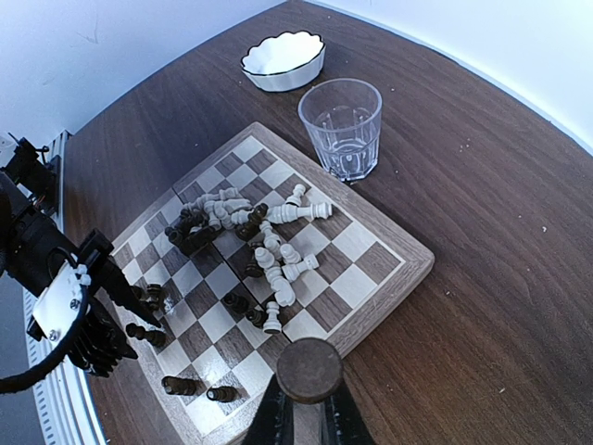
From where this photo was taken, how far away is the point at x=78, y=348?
Depth: 0.135 m.

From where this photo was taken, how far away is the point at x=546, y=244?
Depth: 0.259 m.

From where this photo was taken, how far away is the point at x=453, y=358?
Depth: 0.236 m.

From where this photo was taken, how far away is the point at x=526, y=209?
Depth: 0.284 m.

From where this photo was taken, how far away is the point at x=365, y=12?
Depth: 0.566 m.

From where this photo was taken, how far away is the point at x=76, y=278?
Depth: 0.158 m.

